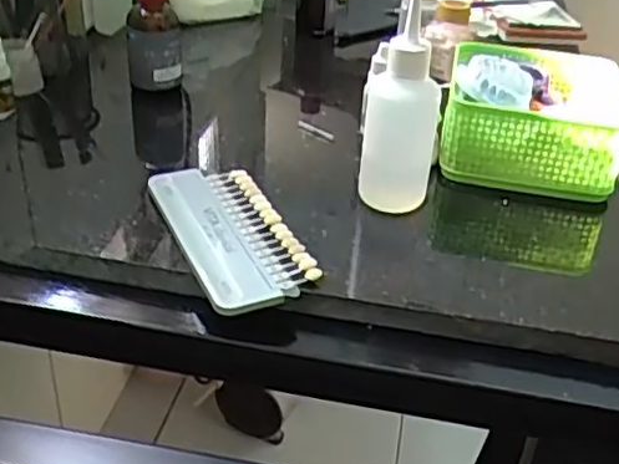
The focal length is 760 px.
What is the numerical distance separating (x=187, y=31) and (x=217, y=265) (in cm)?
44.6

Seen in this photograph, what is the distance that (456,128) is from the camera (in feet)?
1.807

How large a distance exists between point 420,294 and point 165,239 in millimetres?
162

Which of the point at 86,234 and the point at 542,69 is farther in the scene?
the point at 542,69

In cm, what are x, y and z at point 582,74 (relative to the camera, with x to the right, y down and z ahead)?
(23.1, -13.4, 63.1)

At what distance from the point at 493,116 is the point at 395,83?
9.4cm

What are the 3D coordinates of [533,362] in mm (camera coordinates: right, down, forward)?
(132, 77, 446)

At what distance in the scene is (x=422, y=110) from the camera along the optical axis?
0.491 metres

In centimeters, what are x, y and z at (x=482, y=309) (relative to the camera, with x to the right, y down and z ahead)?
(10.1, 4.5, 44.0)

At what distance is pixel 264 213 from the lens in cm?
50.4

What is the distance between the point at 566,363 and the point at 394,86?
0.653ft

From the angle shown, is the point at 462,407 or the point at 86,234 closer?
the point at 462,407

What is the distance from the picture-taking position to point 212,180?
545 millimetres

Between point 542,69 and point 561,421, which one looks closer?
point 561,421

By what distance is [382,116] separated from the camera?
49.3cm

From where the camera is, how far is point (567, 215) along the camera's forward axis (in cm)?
56.4

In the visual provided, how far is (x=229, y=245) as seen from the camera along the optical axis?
0.476 meters

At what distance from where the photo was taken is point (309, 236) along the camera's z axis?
494 millimetres

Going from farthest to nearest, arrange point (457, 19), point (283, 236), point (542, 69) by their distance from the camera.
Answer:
1. point (457, 19)
2. point (542, 69)
3. point (283, 236)

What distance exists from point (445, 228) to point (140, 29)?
1.006 feet

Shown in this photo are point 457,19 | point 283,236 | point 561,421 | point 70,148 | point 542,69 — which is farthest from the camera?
point 70,148

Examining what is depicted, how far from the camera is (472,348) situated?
0.449 meters

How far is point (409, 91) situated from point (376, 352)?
0.545 ft
